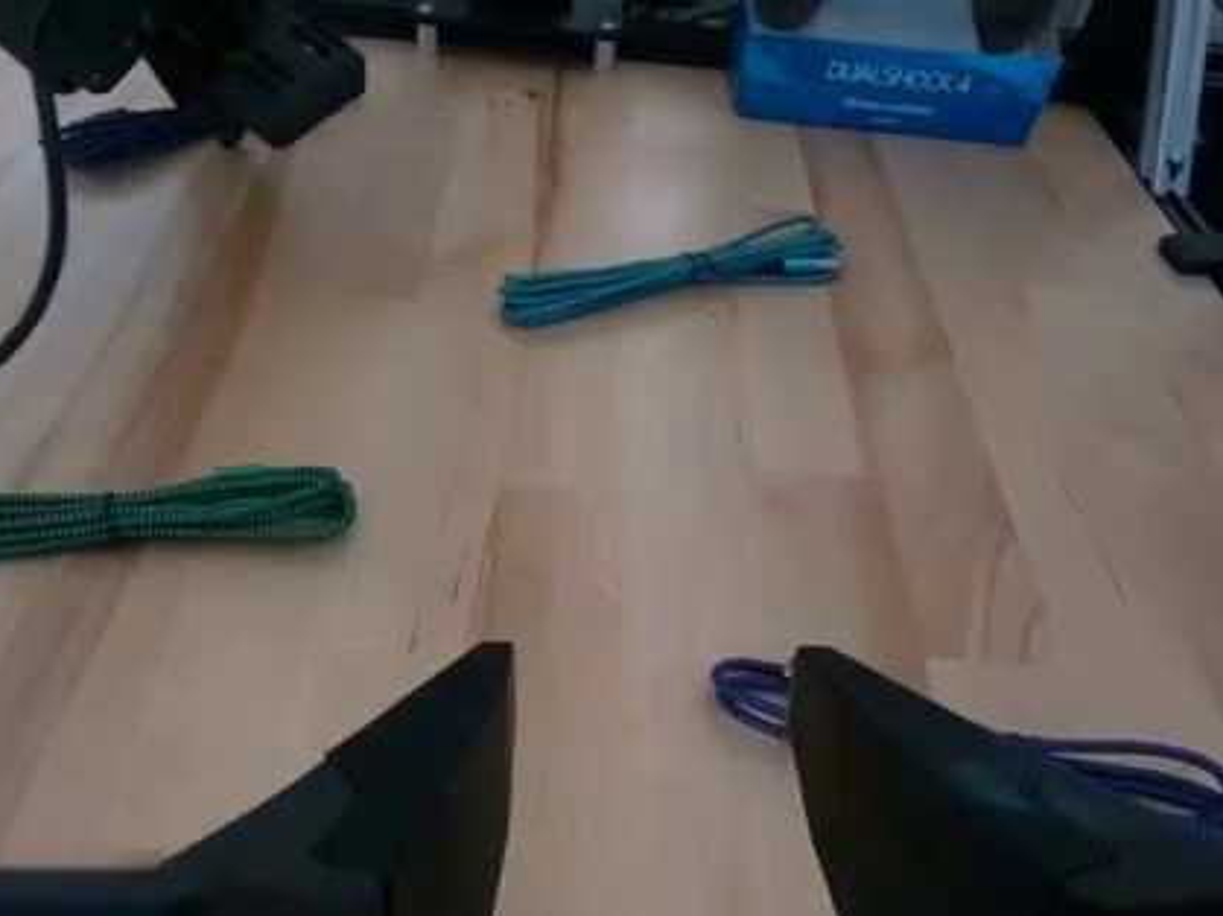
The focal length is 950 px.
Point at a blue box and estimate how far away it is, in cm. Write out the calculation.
Pixel: (920, 68)
Opposite edges: (734, 72), (1058, 72)
Size in the image = 1058 − 734 = 324 px
Physical size ≈ 18.2 cm
Depth = focal length × physical size / size in the image = 950 × 18.2 / 324 = 53.4 cm
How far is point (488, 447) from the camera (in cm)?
35.3
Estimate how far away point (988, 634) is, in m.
0.313
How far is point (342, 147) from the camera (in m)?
0.496
